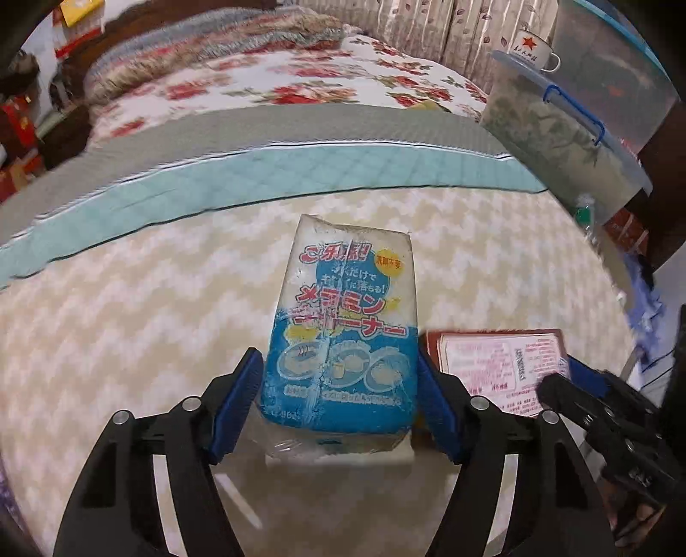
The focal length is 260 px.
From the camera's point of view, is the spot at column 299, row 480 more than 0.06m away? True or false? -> true
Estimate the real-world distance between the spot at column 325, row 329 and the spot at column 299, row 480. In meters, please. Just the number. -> 0.074
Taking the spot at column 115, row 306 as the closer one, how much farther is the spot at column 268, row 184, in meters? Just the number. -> 0.073
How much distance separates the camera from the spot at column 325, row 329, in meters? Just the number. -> 0.104
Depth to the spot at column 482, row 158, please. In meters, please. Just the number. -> 0.304
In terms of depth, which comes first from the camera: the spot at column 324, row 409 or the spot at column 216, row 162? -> spot at column 324, row 409
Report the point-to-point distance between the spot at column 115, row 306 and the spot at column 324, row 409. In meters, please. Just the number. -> 0.141
